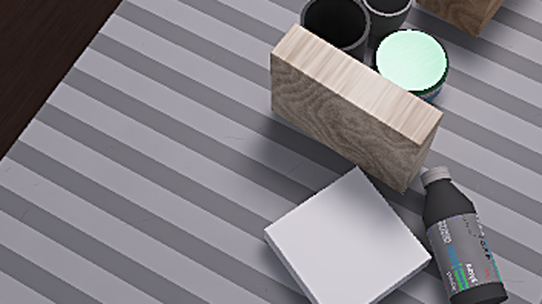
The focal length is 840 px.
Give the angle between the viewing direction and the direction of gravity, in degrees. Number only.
23
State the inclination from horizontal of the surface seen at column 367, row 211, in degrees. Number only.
0
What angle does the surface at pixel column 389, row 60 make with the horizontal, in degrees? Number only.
0
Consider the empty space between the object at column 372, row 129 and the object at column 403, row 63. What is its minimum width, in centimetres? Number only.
4.1
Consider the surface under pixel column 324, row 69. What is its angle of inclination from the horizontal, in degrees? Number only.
0
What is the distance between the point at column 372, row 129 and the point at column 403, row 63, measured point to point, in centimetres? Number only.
13.8
